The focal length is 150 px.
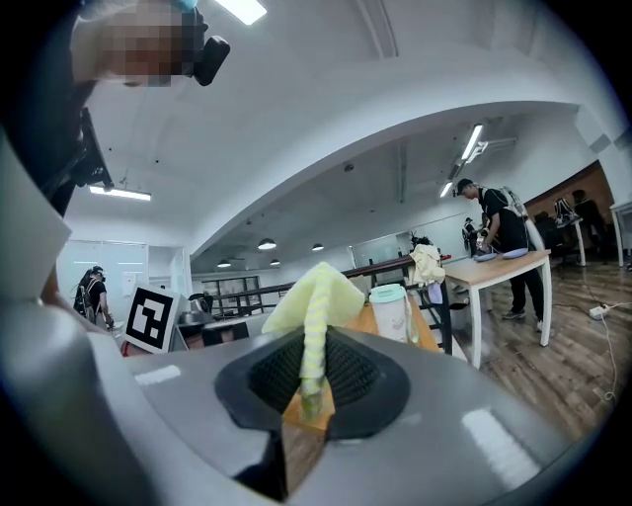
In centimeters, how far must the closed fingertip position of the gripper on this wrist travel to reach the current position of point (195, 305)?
16.2

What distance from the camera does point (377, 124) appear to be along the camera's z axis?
1.09 m

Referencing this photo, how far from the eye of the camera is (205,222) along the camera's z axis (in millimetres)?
2784

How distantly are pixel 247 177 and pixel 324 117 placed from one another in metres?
1.40

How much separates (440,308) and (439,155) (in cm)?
429.8

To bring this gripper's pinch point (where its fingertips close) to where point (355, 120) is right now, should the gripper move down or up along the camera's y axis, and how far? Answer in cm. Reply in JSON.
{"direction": "up", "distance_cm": 144.5}

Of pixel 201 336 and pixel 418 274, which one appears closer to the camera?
pixel 201 336

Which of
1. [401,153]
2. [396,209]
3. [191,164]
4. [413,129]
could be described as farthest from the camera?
[396,209]

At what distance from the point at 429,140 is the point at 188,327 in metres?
4.42

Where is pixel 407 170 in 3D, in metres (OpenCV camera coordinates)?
(2.576, -2.341, 3.493)

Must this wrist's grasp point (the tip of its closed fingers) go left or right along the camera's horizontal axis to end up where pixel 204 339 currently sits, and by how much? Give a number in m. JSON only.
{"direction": "left", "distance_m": 0.102}

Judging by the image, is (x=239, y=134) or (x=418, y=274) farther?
(x=239, y=134)

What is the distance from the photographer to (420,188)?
4.39m

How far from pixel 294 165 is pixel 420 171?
4104mm

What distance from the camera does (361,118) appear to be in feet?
3.88

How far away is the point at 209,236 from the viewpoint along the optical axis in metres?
2.58

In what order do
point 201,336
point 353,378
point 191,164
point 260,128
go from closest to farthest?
1. point 353,378
2. point 201,336
3. point 260,128
4. point 191,164

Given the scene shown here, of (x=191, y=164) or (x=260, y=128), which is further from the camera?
(x=191, y=164)

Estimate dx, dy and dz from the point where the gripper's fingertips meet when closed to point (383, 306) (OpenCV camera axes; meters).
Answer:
(0.170, 0.074, 0.223)

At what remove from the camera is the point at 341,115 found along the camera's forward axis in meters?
1.31

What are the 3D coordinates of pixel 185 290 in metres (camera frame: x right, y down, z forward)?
(-3.160, 0.879, 2.897)

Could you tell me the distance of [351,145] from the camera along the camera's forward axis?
1244 millimetres

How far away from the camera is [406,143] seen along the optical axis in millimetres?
2558

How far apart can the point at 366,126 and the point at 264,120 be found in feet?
5.71

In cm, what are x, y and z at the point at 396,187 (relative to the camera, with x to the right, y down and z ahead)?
(262.3, -215.8, 426.9)

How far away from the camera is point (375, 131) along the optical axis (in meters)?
1.10

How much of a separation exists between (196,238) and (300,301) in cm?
415.7
